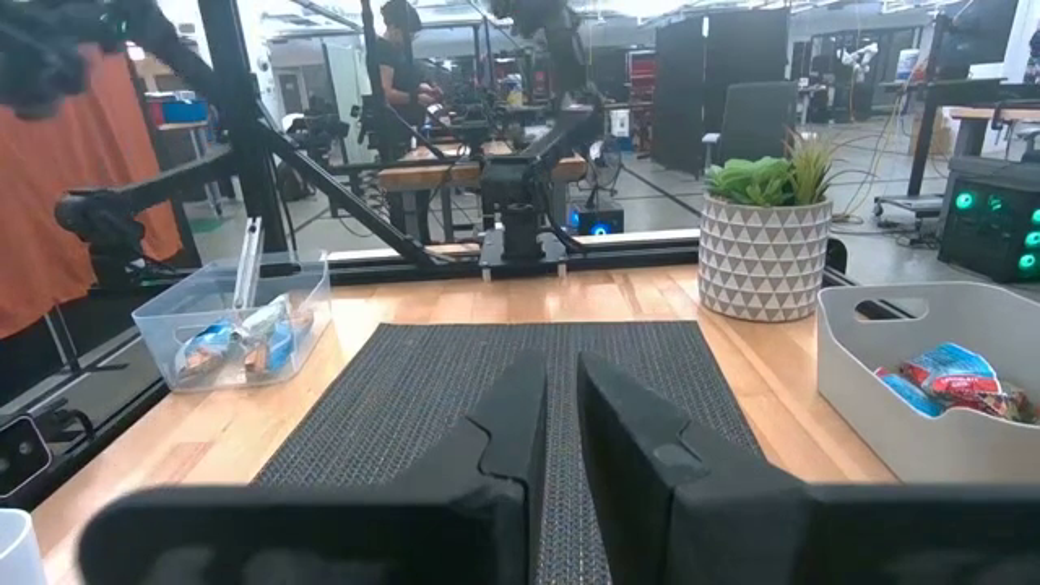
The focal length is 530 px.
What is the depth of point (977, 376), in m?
0.336
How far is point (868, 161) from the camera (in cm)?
415.2
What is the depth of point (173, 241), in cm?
318.6
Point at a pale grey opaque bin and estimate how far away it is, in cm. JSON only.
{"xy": [962, 446], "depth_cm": 27.7}
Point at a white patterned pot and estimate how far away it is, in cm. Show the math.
Pixel: (764, 242)
Edges: (761, 321), (766, 209)
Size in the image = sqrt((766 - 761)^2 + (321 - 209)^2) = 112 px
Physical size ≈ 12.0 cm
Depth = focal length * physical size / size in the image = 530 * 12.0 / 112 = 56.8 cm
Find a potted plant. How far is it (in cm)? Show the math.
Pixel: (767, 205)
Edges: (753, 318), (774, 157)
Size in the image = sqrt((774 - 753)^2 + (318 - 157)^2) = 162 px
Physical size ≈ 17.2 cm
Depth = focal length * physical size / size in the image = 530 * 17.2 / 162 = 56.3 cm
